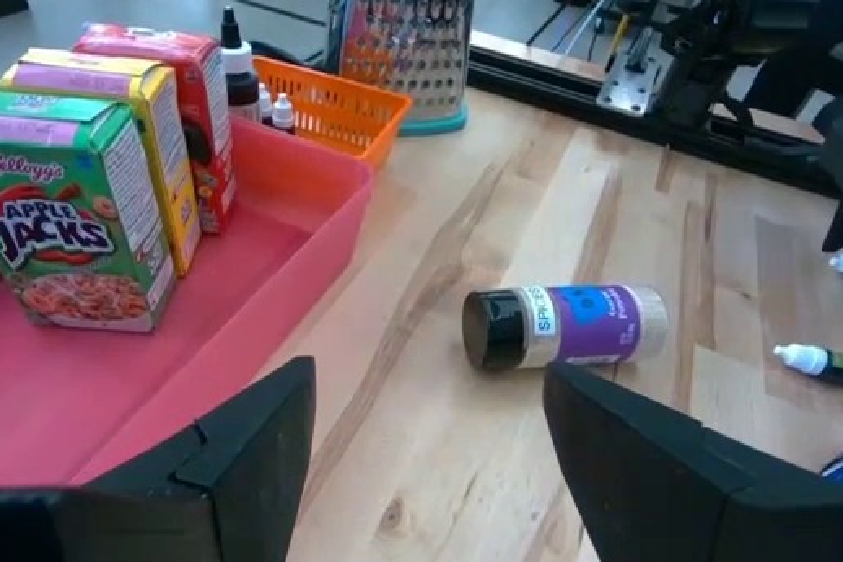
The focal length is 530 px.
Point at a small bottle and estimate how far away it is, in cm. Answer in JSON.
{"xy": [840, 370], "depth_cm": 32.3}
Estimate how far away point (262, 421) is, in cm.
7.6
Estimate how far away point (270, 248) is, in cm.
36.7
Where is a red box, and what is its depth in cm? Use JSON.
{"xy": [186, 49], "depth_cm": 29.3}
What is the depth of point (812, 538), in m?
0.048
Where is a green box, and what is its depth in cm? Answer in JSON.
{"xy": [41, 155], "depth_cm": 22.3}
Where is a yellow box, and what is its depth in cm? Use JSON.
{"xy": [131, 80], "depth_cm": 25.6}
